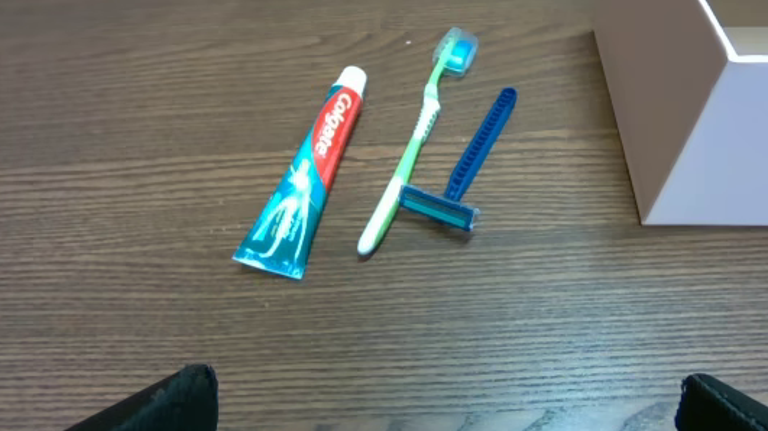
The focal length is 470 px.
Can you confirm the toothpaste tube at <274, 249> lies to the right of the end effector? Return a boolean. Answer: false
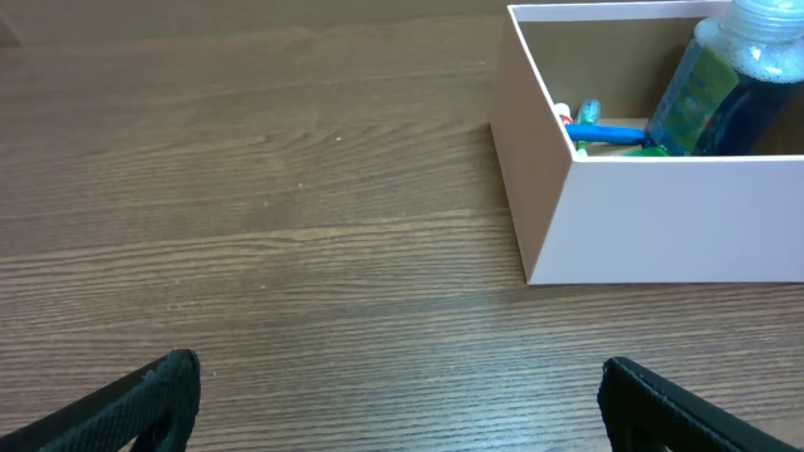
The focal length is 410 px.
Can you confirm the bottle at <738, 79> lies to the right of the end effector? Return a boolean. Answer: true
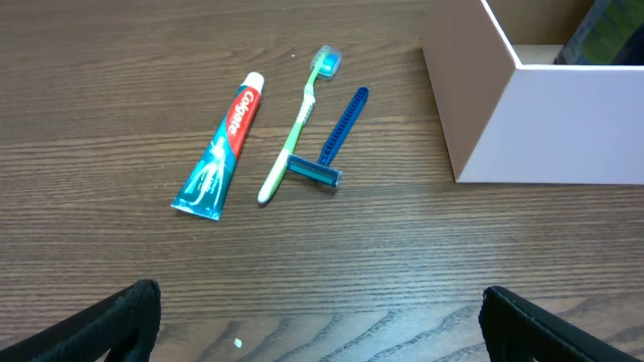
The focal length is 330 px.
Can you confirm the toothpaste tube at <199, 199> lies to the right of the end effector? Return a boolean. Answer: false
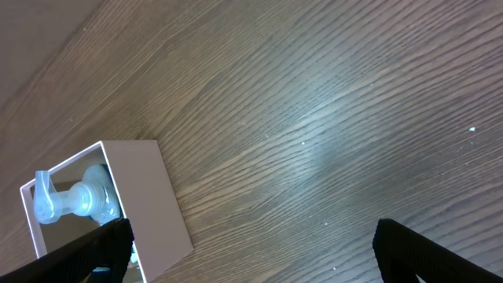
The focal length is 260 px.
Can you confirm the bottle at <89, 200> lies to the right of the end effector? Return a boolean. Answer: false
